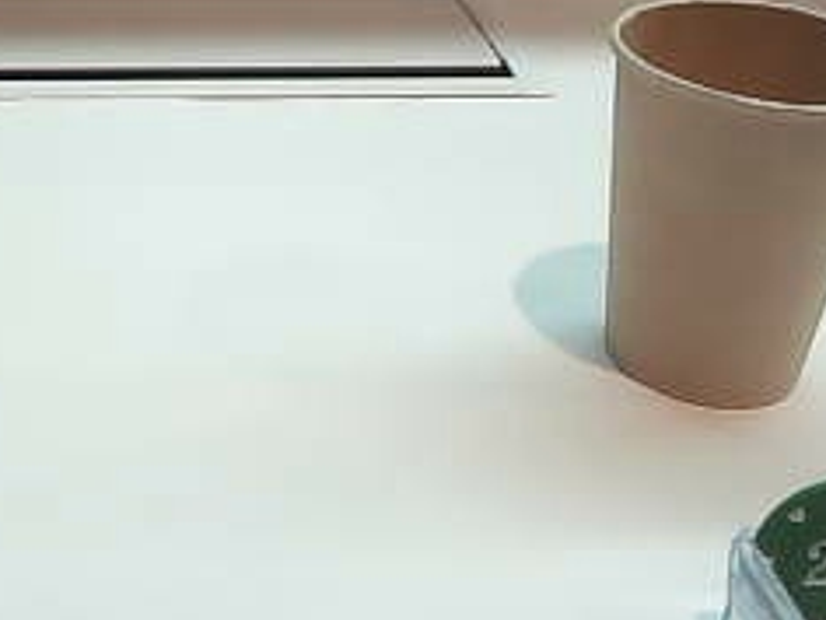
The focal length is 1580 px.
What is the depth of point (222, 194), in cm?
52.7
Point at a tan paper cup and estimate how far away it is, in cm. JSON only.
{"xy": [757, 110], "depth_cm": 37.8}
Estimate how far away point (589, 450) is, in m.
0.41
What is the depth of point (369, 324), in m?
0.46
